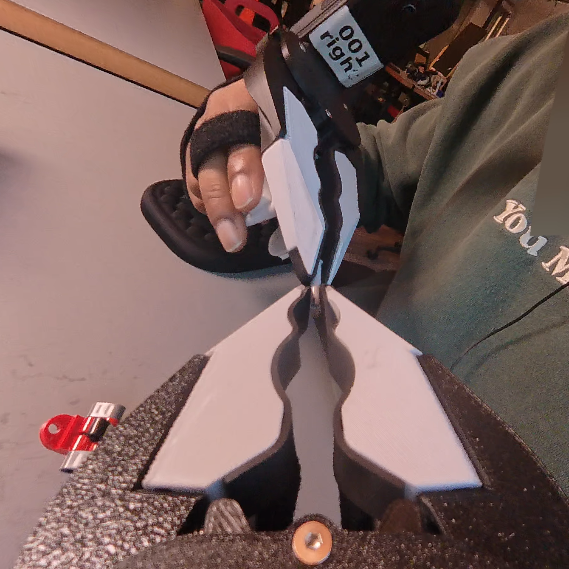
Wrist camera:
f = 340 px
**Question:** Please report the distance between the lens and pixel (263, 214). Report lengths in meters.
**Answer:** 0.180

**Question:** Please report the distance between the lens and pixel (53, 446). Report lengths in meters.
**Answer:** 0.157

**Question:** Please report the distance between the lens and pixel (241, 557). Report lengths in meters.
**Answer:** 0.047

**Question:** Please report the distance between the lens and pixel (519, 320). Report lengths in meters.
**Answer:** 0.186

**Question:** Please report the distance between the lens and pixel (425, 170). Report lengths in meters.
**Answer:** 0.330

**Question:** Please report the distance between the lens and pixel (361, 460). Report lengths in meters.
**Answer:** 0.064

